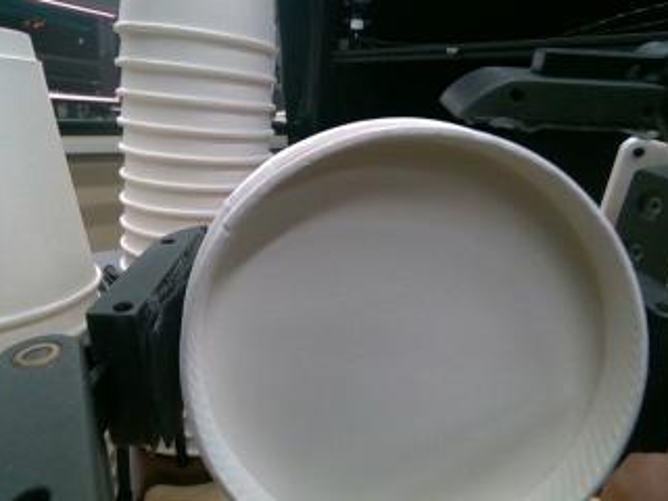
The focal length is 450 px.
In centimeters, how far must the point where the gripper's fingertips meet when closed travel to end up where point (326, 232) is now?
3.9

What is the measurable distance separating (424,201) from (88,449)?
0.059 meters

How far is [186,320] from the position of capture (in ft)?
0.245

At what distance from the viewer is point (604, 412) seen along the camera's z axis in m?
0.077

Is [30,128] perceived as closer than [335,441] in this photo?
No

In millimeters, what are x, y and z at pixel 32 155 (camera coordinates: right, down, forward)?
(-121, -38, 177)

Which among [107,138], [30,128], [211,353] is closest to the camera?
[211,353]

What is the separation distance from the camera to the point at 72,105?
1.723 meters

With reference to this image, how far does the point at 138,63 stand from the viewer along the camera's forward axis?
21.7cm

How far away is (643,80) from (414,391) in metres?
0.081

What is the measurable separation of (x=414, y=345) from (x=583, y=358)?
0.029 m

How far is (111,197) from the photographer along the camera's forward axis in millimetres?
1576

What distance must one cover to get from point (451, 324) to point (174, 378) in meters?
0.049

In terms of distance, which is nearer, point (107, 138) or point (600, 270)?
point (600, 270)

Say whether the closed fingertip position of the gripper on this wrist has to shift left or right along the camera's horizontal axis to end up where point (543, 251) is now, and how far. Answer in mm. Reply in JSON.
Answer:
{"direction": "right", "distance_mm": 29}

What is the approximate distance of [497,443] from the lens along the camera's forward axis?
0.258 feet

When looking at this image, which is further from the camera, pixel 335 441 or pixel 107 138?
pixel 107 138

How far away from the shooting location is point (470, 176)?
2.94 inches

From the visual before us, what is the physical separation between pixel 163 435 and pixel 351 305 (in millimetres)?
38

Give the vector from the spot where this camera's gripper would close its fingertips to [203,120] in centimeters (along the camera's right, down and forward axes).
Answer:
(-7.2, -7.3, 11.1)

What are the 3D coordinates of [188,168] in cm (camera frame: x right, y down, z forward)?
(-7.4, -4.2, 22.9)

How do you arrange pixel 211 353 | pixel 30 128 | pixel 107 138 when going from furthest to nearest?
pixel 107 138 > pixel 30 128 > pixel 211 353

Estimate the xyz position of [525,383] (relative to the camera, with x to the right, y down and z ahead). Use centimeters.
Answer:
(3.3, 2.3, 7.9)

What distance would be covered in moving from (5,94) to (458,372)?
18.8cm

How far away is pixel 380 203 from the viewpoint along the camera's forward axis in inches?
3.01

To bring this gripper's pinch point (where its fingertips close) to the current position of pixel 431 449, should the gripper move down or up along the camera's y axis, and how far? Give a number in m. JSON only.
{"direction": "down", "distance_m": 0.027}

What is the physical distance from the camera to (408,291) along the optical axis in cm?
7.7
